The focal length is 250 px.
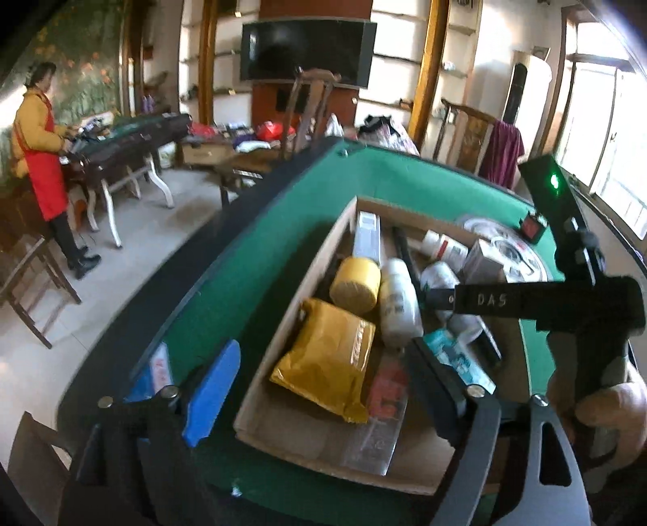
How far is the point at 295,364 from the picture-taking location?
14.1 centimetres

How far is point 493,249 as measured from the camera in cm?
24.5

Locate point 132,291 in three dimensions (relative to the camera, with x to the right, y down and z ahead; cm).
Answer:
(-103.6, 10.6, 105.6)

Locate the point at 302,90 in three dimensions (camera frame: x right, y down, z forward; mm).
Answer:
(-187, -1687, 1853)

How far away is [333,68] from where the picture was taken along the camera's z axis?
1596 millimetres

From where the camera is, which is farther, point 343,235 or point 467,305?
point 343,235

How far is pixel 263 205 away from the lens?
33.4 centimetres

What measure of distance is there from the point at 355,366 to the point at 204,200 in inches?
78.04

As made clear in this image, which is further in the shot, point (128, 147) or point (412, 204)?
point (128, 147)

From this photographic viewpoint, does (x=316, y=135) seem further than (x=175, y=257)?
Yes

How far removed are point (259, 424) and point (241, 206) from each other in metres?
0.285

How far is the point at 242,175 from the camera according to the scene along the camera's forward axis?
1125 mm

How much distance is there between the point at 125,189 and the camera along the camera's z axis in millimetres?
1830

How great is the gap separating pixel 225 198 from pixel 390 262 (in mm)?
1299

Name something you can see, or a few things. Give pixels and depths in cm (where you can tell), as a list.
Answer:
- red apron (41, 161)
- box (323, 259): 22.9 cm
- yellow mailer (327, 356): 14.6 cm

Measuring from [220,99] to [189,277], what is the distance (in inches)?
111.37

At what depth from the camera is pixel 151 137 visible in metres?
1.075

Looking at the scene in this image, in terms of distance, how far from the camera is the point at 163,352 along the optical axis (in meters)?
0.171
